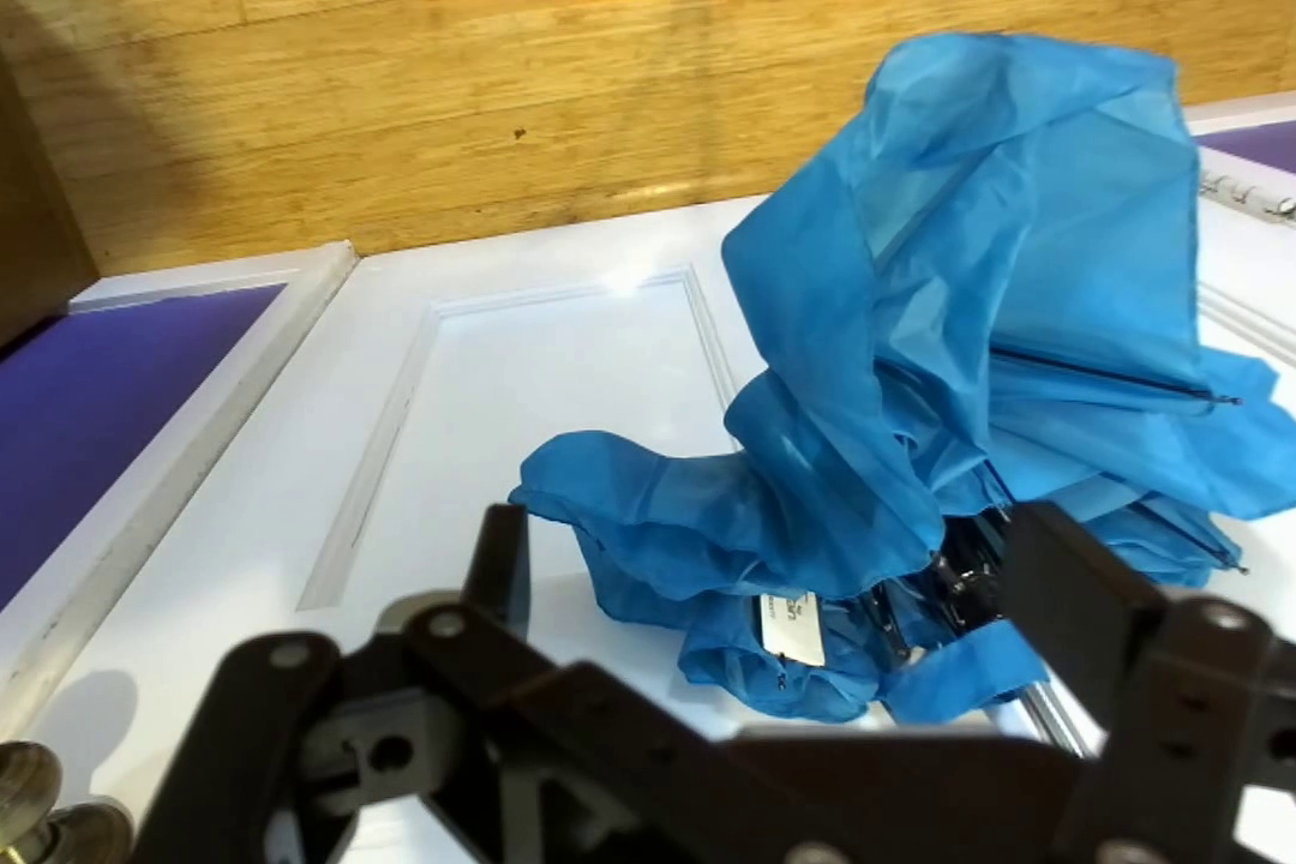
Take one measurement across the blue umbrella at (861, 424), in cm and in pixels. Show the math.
True size ~ 29.6 cm
Opposite edges: (592, 581), (1197, 231)
Size in pixels = sqrt((1197 - 592)**2 + (581 - 231)**2) = 699 px
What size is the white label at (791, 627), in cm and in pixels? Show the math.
True size ~ 2.8 cm
Opposite edges: (790, 599), (794, 660)
Size in pixels = sqrt((794 - 790)**2 + (660 - 599)**2) = 61 px
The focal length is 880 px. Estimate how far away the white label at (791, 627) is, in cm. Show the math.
Distance from the camera = focal length * true size / size in pixels = 880 * 2.8 / 61 = 40.4 cm
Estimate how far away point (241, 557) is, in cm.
57.2
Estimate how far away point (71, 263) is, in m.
1.169
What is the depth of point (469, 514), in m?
0.606
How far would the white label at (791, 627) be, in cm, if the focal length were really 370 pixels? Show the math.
Distance from the camera = focal length * true size / size in pixels = 370 * 2.8 / 61 = 17.0 cm
